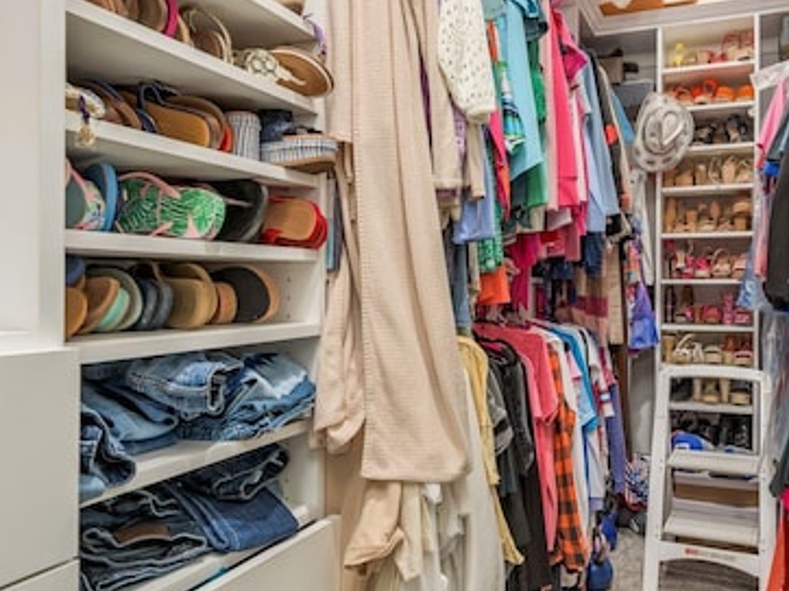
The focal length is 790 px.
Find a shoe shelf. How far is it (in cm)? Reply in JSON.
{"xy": [173, 155], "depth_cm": 129.0}
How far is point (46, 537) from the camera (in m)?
0.990
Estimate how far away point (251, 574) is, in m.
1.383
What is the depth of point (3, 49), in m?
1.036
